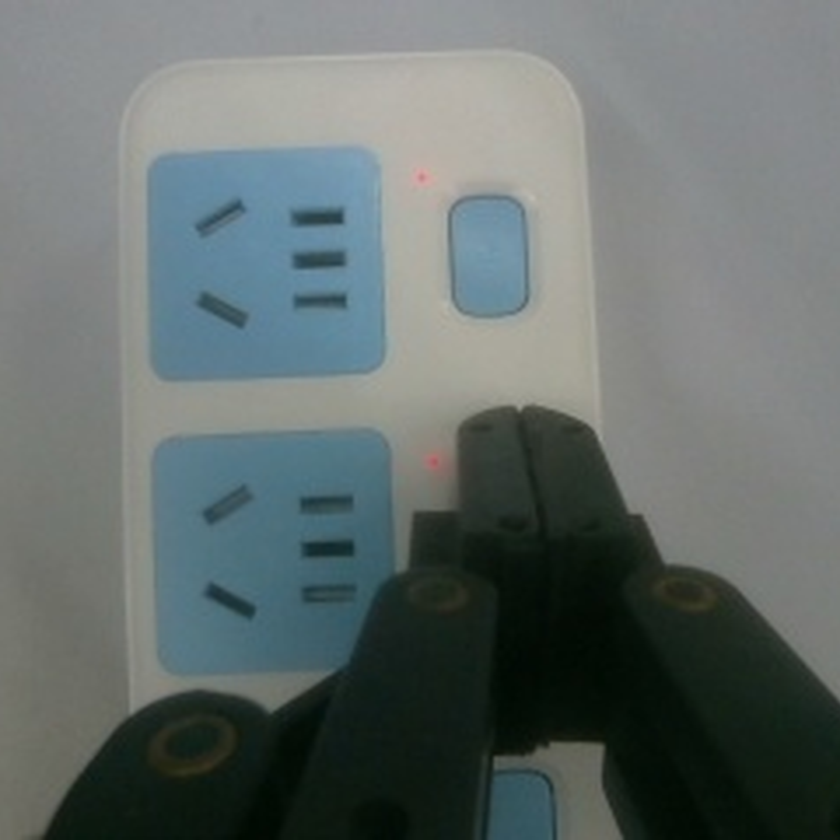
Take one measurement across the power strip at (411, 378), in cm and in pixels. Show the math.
Actual size ≈ 6.9 cm
Endpoints: (125, 383), (597, 375)
Size in pixels = √((597 - 125)² + (383 - 375)²) = 472 px
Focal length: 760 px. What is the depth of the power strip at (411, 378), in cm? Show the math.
Depth = focal length · actual size / size in pixels = 760 · 6.9 / 472 = 11.1 cm
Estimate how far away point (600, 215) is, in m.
0.143
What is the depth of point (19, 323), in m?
0.140
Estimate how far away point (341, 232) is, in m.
0.112
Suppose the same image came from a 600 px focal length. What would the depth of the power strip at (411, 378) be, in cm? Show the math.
Depth = focal length · actual size / size in pixels = 600 · 6.9 / 472 = 8.8 cm
